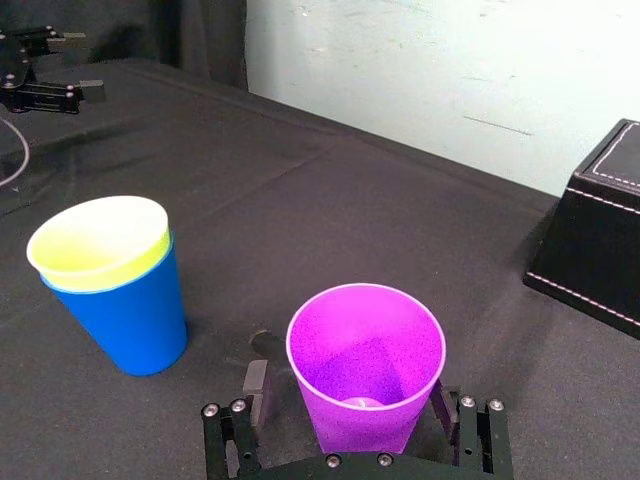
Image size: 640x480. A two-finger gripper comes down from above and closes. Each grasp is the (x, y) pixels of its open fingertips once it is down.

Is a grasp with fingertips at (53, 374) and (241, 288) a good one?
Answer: No

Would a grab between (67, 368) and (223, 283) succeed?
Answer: No

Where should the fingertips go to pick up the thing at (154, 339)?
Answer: [[30, 310], [196, 246]]

